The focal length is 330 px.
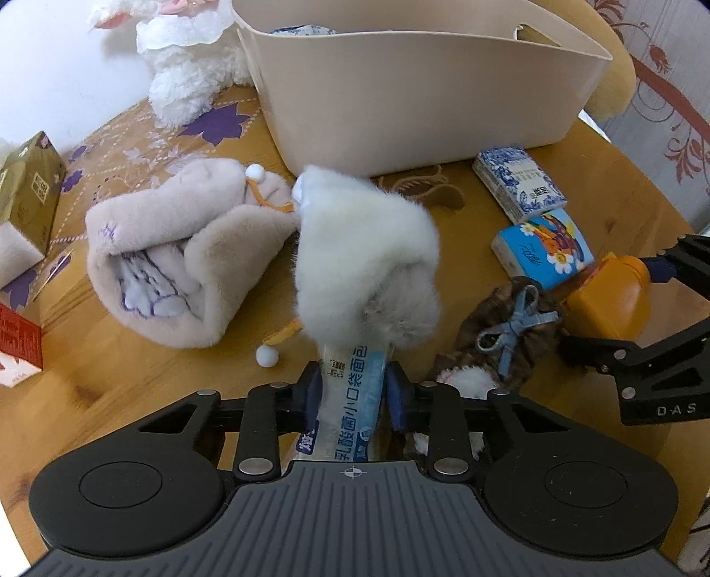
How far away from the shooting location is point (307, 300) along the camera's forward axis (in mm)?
123

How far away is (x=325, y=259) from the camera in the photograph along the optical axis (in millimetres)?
125

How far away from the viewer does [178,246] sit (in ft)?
0.543

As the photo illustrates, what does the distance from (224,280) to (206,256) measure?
1.4 centimetres

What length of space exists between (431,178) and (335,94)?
0.297 feet

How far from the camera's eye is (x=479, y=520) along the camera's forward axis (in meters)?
0.044

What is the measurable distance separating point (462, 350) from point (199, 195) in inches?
5.98

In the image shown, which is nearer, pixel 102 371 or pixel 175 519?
pixel 175 519

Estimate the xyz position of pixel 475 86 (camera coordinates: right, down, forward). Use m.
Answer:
(0.072, -0.121, 0.158)

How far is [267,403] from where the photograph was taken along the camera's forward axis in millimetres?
88

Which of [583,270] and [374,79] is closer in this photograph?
[374,79]

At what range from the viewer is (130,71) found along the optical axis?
0.261m

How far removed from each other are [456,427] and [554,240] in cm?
16.7

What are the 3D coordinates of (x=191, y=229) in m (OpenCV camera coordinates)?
(-0.084, -0.032, 0.155)

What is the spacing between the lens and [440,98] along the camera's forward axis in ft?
0.534

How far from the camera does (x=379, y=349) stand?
13.5 cm

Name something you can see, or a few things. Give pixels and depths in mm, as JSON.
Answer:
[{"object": "white furry pouch", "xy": [364, 253], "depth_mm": 127}, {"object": "thin snack packet", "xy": [351, 391], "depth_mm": 128}]

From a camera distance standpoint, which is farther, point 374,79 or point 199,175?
point 199,175
